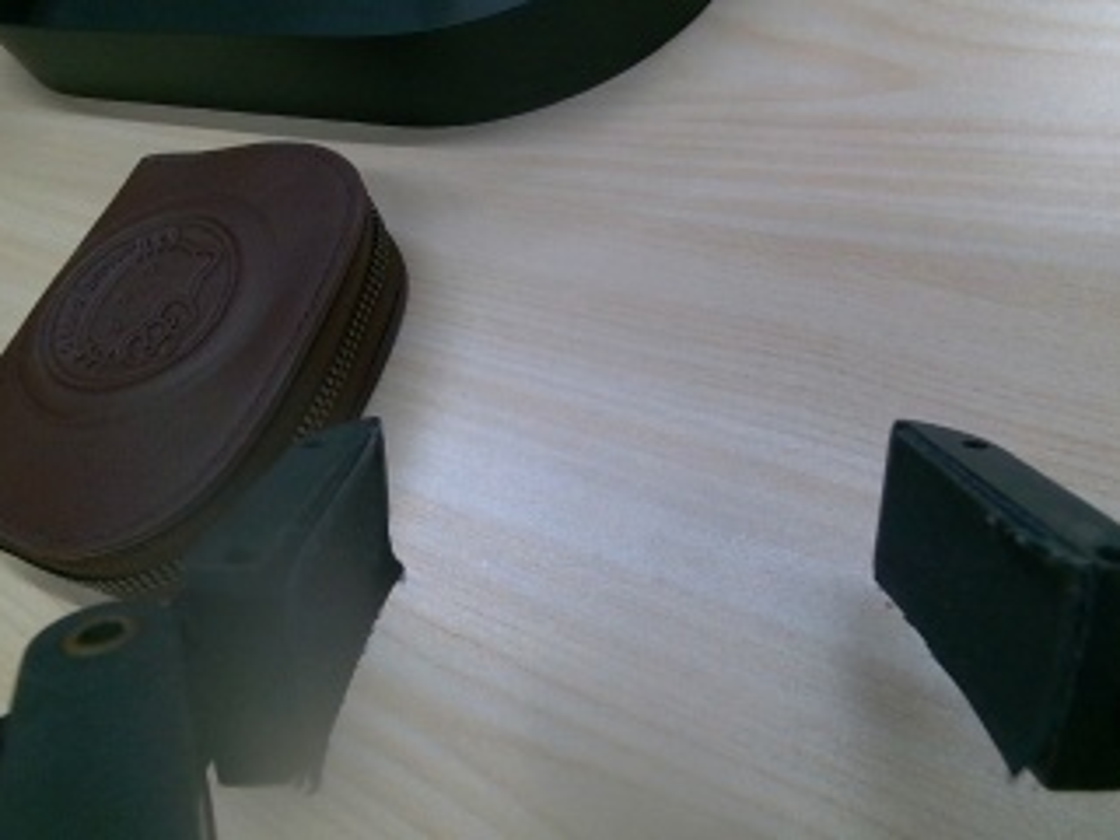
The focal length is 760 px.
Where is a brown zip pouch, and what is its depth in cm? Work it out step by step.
Pixel: (197, 348)
Edge pixels: (45, 568), (342, 160)
Size in pixels = sqrt((342 - 45)^2 + (568 - 160)^2) = 505 px
Physical size: about 10.4 cm
Depth = focal length * physical size / size in pixels = 760 * 10.4 / 505 = 15.7 cm
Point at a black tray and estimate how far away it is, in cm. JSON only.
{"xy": [400, 61], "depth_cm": 19.4}
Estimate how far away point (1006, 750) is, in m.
0.076
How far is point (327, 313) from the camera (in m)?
0.154
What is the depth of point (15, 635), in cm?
16.6
